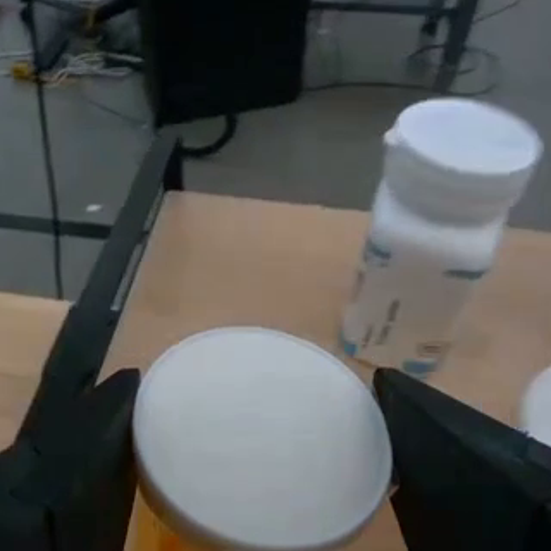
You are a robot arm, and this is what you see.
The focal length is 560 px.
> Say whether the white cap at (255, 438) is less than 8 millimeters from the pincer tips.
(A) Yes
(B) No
(B) No
